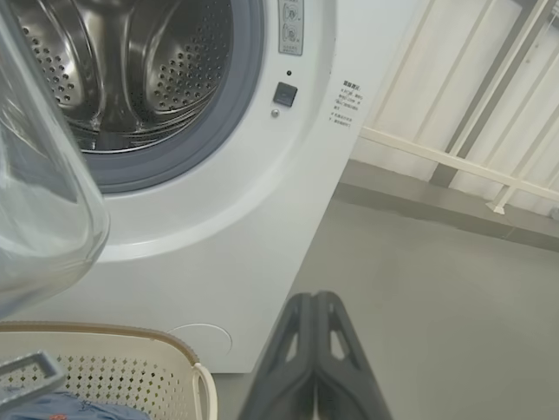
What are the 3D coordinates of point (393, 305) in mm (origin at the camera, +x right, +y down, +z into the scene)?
(270, 231, 987)

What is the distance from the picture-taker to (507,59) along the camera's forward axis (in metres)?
1.337

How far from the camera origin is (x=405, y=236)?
1338mm

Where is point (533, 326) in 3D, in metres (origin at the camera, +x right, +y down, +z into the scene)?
(0.723, 0.335, 1.133)

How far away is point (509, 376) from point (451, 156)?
85.2 centimetres

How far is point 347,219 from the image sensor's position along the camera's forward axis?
4.284 feet

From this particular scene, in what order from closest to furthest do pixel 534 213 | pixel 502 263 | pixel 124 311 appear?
pixel 124 311 → pixel 502 263 → pixel 534 213

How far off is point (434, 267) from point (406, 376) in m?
0.496

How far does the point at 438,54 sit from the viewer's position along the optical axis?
4.371 feet

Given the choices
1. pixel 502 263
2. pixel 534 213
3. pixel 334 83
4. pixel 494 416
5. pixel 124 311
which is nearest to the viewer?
pixel 334 83

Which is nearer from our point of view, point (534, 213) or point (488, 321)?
point (488, 321)

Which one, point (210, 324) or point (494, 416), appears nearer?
point (210, 324)

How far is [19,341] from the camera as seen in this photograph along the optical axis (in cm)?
49.2

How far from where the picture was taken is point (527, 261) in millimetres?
1500

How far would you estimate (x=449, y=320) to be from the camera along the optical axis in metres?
1.013

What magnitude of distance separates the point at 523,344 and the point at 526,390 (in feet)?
0.607

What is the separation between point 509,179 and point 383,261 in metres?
0.819

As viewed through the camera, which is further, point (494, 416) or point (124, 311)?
point (494, 416)

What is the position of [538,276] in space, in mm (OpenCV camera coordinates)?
(927, 239, 1429)

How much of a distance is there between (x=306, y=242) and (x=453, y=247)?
40.47 inches

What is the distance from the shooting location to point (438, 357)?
0.882m

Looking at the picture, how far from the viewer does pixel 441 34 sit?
130.1cm

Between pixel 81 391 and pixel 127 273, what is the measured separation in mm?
170
